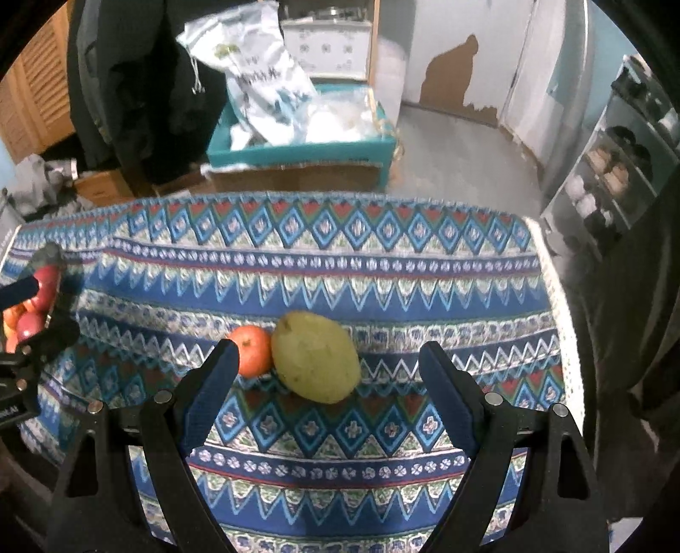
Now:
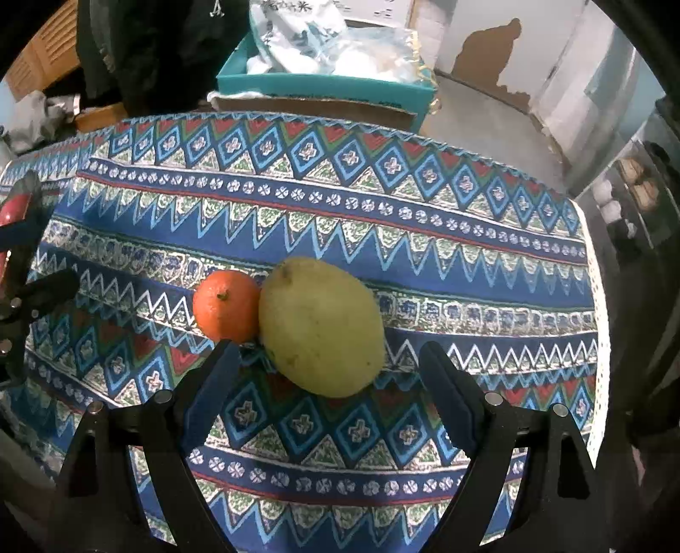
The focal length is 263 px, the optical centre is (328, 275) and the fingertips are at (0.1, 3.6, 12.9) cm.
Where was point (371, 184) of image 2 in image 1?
[343, 246]
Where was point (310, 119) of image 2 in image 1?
[291, 197]
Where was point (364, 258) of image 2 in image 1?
[343, 305]
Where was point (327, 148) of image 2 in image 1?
[306, 221]
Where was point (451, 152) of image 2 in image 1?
[406, 206]
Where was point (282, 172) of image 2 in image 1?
[275, 244]
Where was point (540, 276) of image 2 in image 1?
[494, 292]
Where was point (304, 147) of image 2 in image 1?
[289, 222]
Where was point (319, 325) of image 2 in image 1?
[312, 355]
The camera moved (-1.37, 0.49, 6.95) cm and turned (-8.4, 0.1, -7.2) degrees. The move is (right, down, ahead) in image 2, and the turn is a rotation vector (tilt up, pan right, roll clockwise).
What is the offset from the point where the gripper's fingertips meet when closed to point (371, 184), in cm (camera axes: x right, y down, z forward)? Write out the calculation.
Match in image 1: (343, 246)
Lens distortion: too large to triangulate
Estimated depth ≈ 20.6 cm
Right of the camera ≈ 3.5 cm
Down from the camera ≈ -7.4 cm
From the fingertips = (right, down, depth) - fingertips = (3.5, -7.4, 20.6) - (0.1, 3.6, 12.9) = (3.4, -11.0, 7.7) cm
Would the fingertips close on that exact spot? no
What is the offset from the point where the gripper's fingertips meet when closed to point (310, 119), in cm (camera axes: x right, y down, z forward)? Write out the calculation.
Match in image 1: (291, 197)
Lens distortion: too large to triangulate
Estimated depth ≈ 21.2 cm
Right of the camera ≈ -1.7 cm
Down from the camera ≈ -14.4 cm
From the fingertips = (right, down, depth) - fingertips = (-1.7, -14.4, 21.2) - (0.1, 3.6, 12.9) = (-1.8, -18.0, 8.3) cm
Would the fingertips close on that exact spot? no
